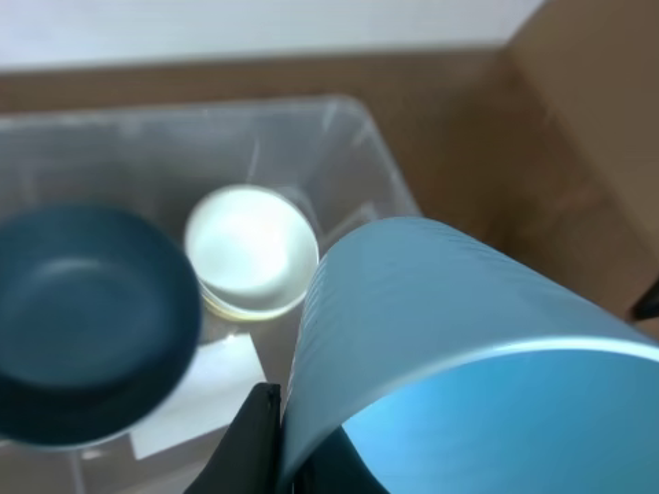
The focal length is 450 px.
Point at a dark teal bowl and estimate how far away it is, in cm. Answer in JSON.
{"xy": [67, 309], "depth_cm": 35.2}
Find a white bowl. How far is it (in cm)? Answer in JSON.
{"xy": [250, 239], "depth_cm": 44.5}
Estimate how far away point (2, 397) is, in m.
0.297
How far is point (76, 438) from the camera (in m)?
0.273
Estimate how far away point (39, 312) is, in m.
0.344
